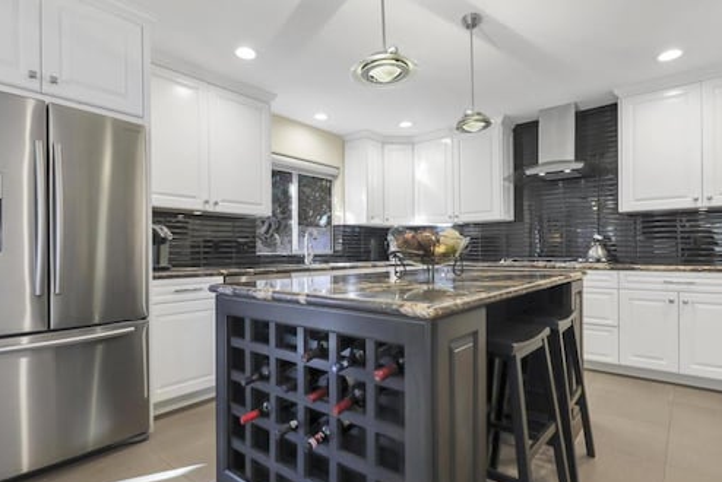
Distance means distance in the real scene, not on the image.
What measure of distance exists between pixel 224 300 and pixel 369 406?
76 centimetres

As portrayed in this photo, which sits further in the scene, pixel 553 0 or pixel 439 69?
pixel 439 69

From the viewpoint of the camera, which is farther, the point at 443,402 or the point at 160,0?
the point at 160,0

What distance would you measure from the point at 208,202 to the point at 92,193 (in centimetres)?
117

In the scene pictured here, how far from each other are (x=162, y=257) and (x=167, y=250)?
0.08m

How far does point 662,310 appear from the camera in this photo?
3.20 metres

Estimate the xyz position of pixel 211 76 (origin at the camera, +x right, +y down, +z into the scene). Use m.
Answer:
(-1.17, -1.28, 3.20)

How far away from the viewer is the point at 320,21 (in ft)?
8.23

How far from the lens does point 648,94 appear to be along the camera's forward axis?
11.4 ft

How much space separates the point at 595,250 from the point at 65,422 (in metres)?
4.12

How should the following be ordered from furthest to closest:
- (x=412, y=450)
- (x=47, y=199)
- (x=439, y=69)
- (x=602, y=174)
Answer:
1. (x=602, y=174)
2. (x=439, y=69)
3. (x=47, y=199)
4. (x=412, y=450)

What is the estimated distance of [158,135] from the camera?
113 inches

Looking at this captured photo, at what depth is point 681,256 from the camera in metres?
3.60

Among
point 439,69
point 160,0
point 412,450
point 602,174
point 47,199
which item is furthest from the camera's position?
point 602,174

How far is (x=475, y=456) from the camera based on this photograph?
1.18 m

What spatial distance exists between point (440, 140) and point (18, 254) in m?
4.08

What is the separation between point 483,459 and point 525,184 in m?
3.86

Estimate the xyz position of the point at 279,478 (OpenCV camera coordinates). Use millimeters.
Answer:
(-295, 864, 1440)

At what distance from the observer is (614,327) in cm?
340

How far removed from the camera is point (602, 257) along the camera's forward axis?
12.2 ft

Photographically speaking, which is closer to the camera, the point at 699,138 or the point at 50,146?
the point at 50,146

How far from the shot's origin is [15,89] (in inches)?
74.7

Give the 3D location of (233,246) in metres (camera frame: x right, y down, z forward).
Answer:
(-1.20, 0.05, 3.78)
